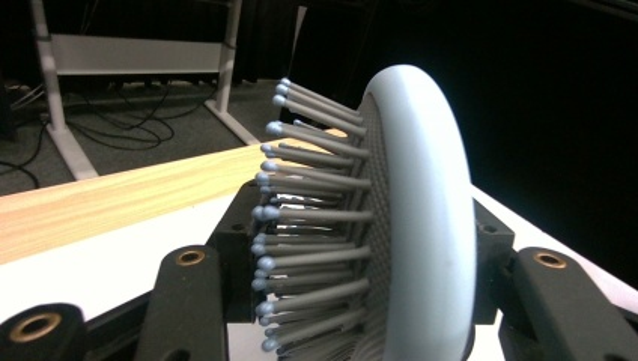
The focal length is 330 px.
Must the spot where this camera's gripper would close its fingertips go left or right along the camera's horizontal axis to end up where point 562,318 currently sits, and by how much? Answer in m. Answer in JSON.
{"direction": "right", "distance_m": 0.031}

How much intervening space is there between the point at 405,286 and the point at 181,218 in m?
0.271

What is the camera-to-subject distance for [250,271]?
0.079m

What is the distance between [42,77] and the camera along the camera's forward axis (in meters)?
1.158

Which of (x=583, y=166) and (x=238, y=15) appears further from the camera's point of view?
(x=238, y=15)

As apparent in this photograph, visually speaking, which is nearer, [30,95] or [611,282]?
[611,282]

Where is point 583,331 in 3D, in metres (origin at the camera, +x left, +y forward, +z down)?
(-0.043, 0.053, 0.025)

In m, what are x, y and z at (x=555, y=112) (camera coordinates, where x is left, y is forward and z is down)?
(-0.744, 1.007, -0.211)

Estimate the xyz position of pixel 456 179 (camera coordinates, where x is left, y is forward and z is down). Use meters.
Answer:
(-0.027, 0.062, 0.000)

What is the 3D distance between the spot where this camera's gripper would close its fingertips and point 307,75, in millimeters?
1546

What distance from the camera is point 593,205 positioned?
98.2cm

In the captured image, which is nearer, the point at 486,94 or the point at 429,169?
the point at 429,169

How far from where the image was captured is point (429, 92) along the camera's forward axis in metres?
0.072

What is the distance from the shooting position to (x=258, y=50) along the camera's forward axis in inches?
80.40

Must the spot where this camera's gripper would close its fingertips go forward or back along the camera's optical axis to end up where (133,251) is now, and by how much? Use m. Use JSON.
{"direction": "forward", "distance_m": 0.140}

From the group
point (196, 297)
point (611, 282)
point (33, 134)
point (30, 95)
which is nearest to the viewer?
point (196, 297)

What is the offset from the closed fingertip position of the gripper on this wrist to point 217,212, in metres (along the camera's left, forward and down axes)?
(0.106, 0.199, 0.025)

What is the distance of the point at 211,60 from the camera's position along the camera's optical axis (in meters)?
1.598

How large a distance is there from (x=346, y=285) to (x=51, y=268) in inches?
9.72

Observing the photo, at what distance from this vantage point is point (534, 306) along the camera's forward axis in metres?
0.061

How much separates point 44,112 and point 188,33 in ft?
2.315

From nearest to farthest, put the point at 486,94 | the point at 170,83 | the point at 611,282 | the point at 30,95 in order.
1. the point at 611,282
2. the point at 486,94
3. the point at 30,95
4. the point at 170,83

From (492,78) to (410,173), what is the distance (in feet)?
4.124

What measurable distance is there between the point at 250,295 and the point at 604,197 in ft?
4.073

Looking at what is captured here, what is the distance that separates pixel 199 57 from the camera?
154.3cm

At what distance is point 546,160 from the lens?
104.2cm

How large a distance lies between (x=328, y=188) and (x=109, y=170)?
1383 millimetres
